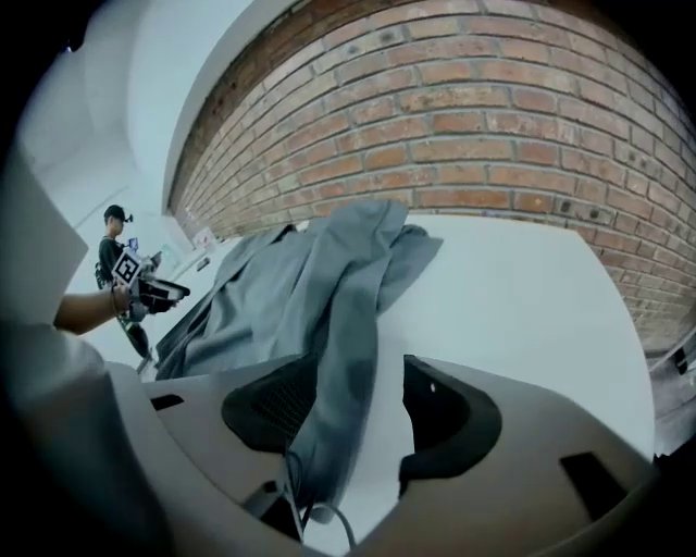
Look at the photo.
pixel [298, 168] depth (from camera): 46.8cm.
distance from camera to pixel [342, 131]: 34.5cm.
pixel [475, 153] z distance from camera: 26.1cm.
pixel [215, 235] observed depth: 114.1cm.
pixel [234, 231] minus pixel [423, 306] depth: 75.6cm.
